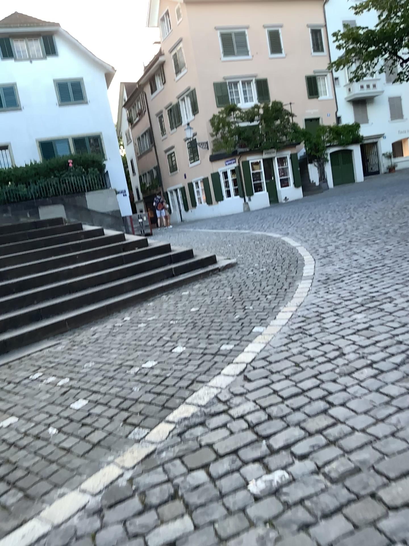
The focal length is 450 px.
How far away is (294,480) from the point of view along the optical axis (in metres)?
1.96

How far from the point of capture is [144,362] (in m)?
3.74

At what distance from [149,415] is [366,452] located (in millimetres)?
1332

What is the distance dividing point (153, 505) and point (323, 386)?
1.26 m

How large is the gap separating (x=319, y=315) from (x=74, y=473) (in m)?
2.54

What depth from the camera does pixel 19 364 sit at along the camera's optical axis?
4.18 meters

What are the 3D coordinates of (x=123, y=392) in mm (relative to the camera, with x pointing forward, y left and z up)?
(3203, 564, -883)

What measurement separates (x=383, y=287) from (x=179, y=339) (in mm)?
2093

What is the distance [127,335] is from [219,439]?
2.40 metres

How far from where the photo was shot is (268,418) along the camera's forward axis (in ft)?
8.27

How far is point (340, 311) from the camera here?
4098 millimetres

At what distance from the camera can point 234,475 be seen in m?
2.08

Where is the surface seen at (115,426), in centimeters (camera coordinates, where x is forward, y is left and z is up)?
(275, 54, -97)

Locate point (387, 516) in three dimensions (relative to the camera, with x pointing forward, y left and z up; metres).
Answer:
(1.65, -0.67, -0.91)

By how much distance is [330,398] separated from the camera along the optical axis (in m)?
2.58

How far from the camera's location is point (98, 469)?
2.35 meters

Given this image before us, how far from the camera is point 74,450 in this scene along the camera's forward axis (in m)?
2.56
